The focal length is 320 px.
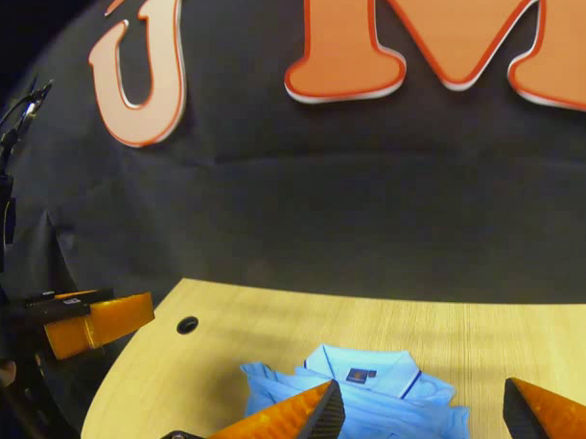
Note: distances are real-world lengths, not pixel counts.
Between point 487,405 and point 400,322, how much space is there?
22.2cm

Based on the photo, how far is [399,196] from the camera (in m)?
0.369

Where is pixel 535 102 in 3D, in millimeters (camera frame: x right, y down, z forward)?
(216, -145, 211)

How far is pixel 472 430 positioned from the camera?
0.794ft

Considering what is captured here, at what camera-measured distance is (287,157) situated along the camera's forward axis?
1.268 feet

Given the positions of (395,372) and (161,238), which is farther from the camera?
(161,238)

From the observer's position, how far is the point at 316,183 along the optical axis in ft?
1.309

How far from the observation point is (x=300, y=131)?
14.10 inches

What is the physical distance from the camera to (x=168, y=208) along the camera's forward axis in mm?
529

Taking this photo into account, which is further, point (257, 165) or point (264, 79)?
point (257, 165)

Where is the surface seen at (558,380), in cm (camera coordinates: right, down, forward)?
(34.4, 25.6, 24.5)

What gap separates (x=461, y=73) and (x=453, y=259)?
1.010 feet

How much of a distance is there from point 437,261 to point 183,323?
21.47 inches

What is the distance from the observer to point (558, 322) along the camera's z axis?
13.17 inches

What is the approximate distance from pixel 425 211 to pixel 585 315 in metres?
0.376

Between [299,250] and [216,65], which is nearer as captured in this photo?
[216,65]

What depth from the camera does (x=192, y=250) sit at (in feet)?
1.945

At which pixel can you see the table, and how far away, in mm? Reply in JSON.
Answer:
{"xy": [571, 346], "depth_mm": 283}
